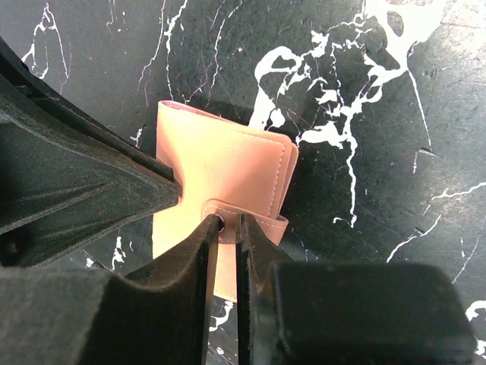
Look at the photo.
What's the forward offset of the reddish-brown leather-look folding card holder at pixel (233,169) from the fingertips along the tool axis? Around 16 millimetres forward.
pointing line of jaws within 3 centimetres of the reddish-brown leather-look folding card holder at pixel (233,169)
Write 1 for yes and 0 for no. 1
